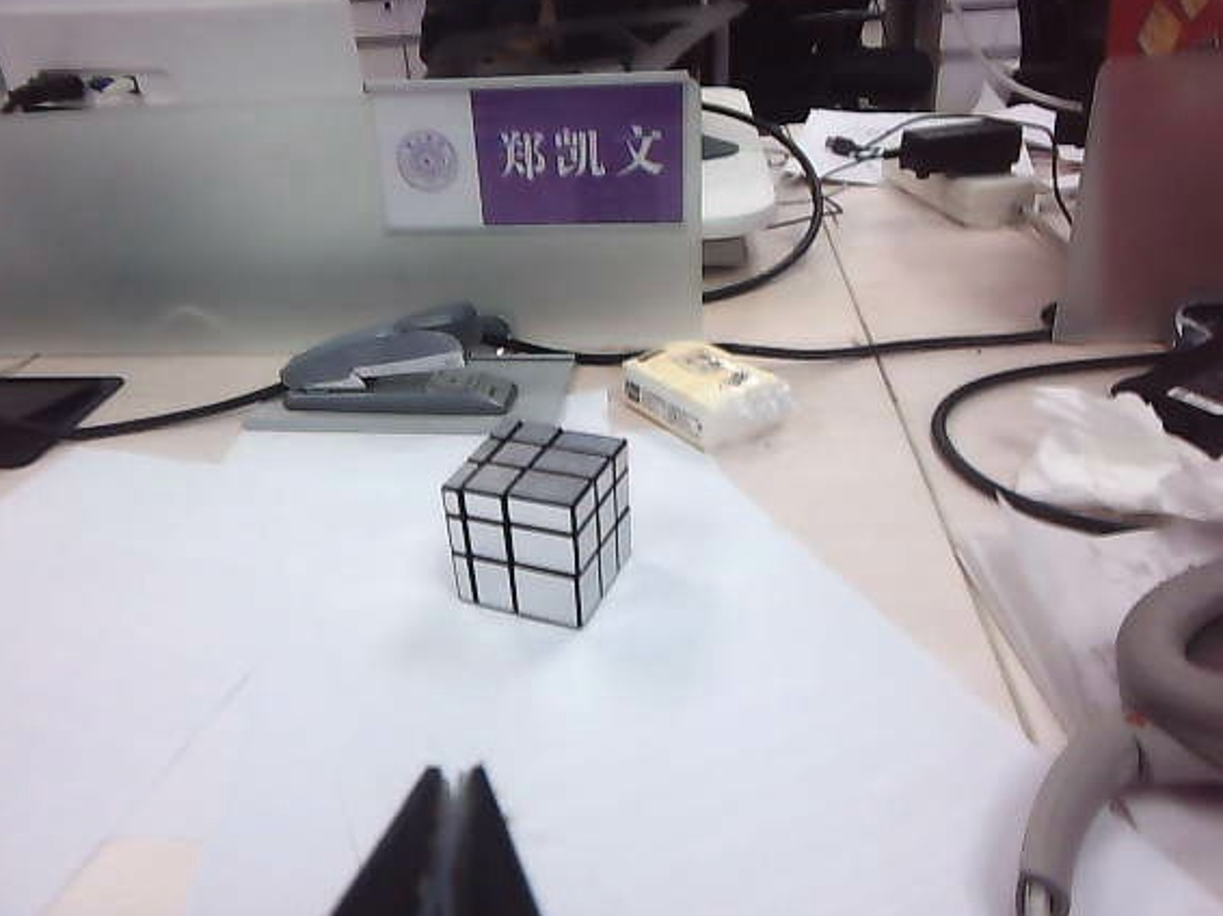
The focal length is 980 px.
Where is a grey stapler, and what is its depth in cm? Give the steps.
Location: (394, 368)
Edge pixels: (398, 320), (398, 411)
Size in pixels = 411 - 320 = 91 px
Physical size ≈ 5.2 cm
Depth = focal length × physical size / size in pixels = 980 × 5.2 / 91 = 56.0 cm
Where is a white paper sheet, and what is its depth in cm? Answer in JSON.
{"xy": [740, 748], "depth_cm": 33.2}
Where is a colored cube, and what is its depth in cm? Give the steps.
Location: (539, 530)
Edge pixels: (518, 612), (554, 429)
Size in pixels = √((554 - 518)² + (612 - 429)²) = 187 px
Physical size ≈ 7.7 cm
Depth = focal length × physical size / size in pixels = 980 × 7.7 / 187 = 40.4 cm
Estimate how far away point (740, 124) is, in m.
0.907
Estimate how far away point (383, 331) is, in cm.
55.6
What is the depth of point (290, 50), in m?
0.701
